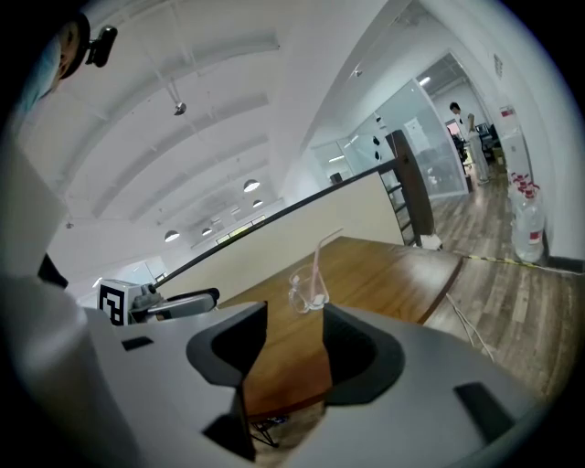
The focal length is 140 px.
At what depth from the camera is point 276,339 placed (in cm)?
28.5

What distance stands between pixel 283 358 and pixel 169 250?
21.482 ft

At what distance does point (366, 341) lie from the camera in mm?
54

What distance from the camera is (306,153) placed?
10.605 feet

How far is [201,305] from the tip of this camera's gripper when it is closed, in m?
0.147

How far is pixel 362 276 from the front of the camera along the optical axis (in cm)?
35.6

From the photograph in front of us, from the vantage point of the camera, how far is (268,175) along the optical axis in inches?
197.33

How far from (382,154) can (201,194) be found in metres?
5.455

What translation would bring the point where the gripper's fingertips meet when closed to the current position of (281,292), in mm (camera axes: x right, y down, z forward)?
(-37, 177, 405)

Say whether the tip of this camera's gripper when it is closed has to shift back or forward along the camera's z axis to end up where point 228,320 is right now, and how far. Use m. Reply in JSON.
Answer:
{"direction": "back", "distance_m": 0.034}

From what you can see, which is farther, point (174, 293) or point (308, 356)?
point (174, 293)

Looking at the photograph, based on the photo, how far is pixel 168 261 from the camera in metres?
4.365

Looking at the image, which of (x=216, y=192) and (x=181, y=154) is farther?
(x=216, y=192)

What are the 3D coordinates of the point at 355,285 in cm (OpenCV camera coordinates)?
(16.6, 14.2, 34.0)

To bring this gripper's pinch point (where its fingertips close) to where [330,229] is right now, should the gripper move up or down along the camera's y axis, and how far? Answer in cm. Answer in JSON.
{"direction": "up", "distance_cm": 7.1}

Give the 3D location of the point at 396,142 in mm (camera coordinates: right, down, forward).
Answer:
(1013, -896, 1024)

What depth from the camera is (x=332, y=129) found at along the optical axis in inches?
130.52

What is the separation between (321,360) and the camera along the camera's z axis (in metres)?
0.189

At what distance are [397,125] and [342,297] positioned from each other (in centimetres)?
375.2

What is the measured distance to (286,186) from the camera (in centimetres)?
486.7

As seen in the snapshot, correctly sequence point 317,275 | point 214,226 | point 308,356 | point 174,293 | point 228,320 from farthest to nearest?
point 214,226 > point 174,293 > point 317,275 > point 308,356 > point 228,320

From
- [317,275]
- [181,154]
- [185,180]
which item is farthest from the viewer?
[185,180]

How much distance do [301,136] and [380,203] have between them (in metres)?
2.242

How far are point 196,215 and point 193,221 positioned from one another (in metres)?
0.373

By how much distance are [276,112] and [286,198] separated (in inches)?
125.33

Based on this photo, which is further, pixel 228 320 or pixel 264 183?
pixel 264 183

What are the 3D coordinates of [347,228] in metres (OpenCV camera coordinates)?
(0.332, -0.025, 0.807)
